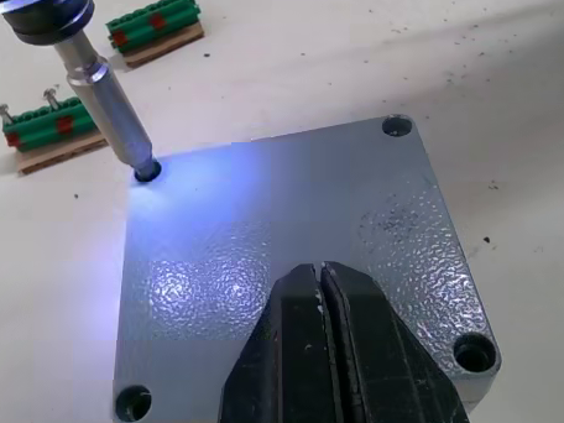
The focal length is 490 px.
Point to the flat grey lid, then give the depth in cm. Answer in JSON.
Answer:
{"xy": [296, 235], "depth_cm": 11.2}

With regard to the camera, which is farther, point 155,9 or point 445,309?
point 155,9

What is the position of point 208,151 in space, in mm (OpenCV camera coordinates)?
(-20, -16, 131)

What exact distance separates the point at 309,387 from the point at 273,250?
5.0cm

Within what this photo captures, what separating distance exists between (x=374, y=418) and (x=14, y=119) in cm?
21.3

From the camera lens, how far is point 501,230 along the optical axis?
0.561 ft

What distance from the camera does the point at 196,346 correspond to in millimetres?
99

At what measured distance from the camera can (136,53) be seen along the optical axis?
25.2 cm

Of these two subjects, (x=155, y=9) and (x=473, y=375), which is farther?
(x=155, y=9)

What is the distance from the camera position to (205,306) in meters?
0.10

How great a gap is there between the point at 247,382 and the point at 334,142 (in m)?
0.07

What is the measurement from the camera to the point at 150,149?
5.04 inches

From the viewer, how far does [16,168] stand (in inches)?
8.67

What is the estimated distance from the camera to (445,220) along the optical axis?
0.11m

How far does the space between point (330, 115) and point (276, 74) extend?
39 mm

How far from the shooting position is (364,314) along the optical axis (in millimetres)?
78

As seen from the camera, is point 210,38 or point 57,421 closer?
point 57,421

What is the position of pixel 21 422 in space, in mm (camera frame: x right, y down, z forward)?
(-85, 69, 152)
